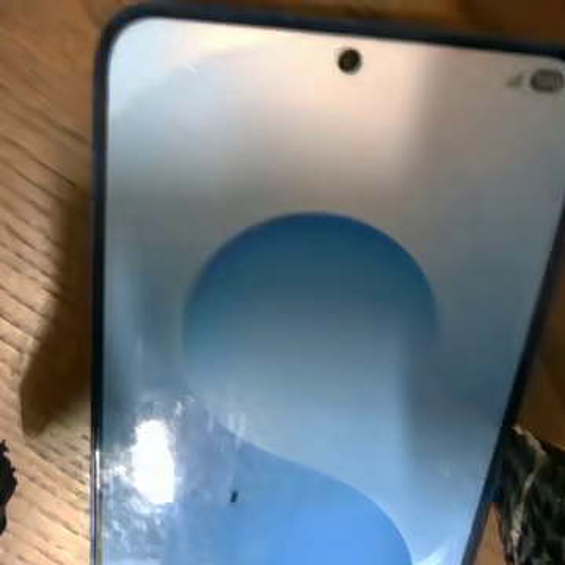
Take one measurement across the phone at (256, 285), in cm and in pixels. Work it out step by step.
Actual size ≈ 8.2 cm
Edges: (95, 284), (549, 287)
Size in pixels = √((549 − 95)² + (287 − 284)²) = 454 px
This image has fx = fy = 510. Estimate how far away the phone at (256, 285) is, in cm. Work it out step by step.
Depth = focal length × actual size / size in pixels = 510 × 8.2 / 454 = 9.2 cm
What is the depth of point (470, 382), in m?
0.10
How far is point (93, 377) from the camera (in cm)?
10.0
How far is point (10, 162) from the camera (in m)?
0.09
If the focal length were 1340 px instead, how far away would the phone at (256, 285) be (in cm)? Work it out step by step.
Depth = focal length × actual size / size in pixels = 1340 × 8.2 / 454 = 24.2 cm
